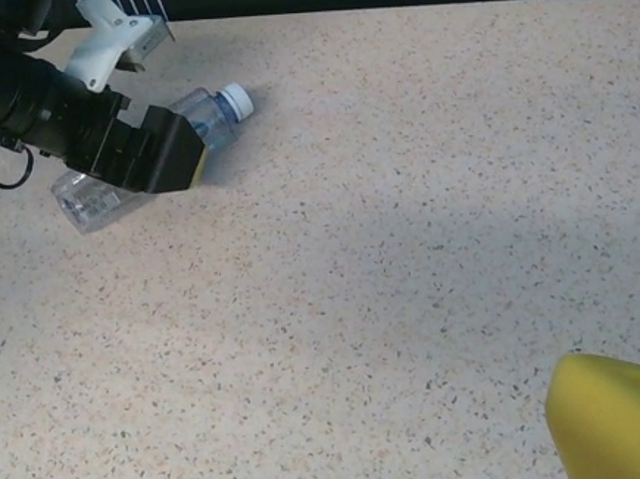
1. fingers to the bottle how far
Use centimeters. Round it.
40
